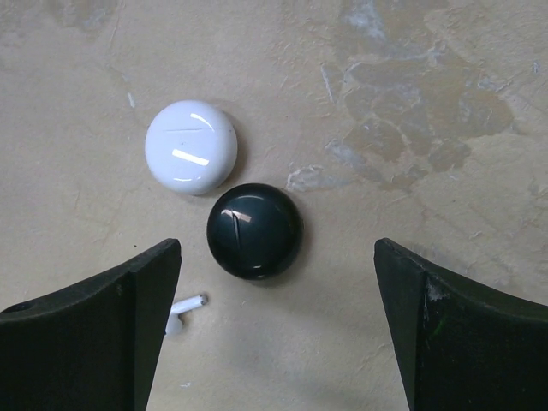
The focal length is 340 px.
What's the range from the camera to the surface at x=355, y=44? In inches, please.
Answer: 7
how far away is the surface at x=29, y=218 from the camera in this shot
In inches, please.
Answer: 8
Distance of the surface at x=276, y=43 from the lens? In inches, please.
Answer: 7
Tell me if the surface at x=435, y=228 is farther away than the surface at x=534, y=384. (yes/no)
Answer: Yes
